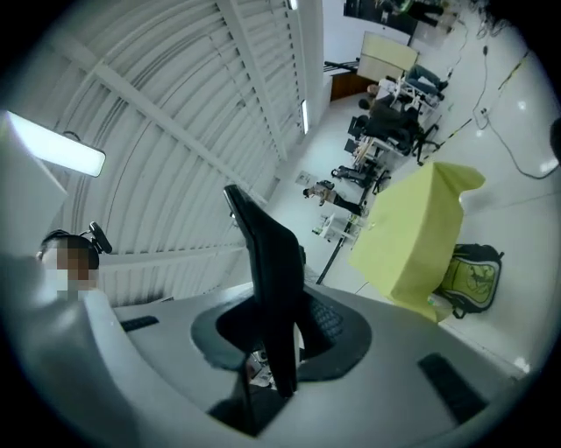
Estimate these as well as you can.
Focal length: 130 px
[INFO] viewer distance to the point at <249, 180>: 365 centimetres
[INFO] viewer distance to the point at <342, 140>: 454 centimetres
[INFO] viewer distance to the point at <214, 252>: 342 centimetres
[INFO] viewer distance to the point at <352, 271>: 278 centimetres
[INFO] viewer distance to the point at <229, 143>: 229 centimetres
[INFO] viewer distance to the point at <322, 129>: 482 centimetres
